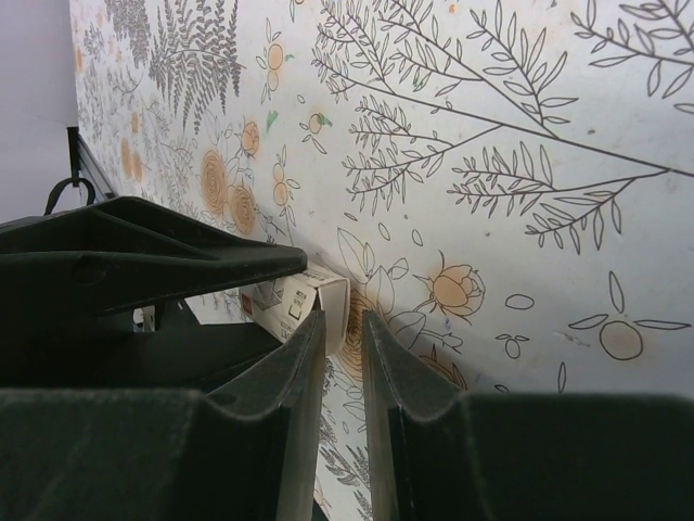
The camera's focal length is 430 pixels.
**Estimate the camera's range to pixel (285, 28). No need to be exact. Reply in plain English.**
Depth: 18 cm.

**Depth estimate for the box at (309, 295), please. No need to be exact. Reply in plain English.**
16 cm.

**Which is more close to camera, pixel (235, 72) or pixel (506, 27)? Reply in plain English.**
Should be pixel (506, 27).

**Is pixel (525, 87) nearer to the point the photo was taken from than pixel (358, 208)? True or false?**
true

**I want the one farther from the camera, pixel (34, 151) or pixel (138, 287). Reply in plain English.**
Probably pixel (34, 151).

